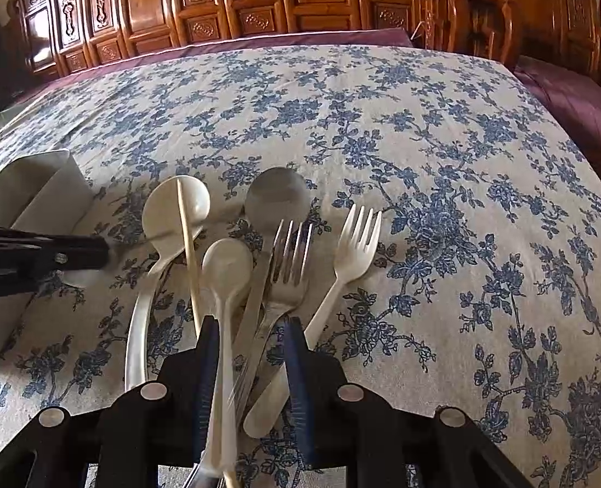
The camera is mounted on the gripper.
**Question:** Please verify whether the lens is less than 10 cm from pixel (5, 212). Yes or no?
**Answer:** no

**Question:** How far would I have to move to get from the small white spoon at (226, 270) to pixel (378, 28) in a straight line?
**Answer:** 115.5 cm

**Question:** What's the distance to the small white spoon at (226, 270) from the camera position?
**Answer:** 20.0 cm

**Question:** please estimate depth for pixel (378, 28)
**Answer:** 99.5 cm

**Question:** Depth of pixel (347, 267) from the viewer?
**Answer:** 20.8 cm

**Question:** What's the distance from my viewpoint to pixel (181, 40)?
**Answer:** 111.3 cm

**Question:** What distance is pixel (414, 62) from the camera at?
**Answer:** 46.4 cm

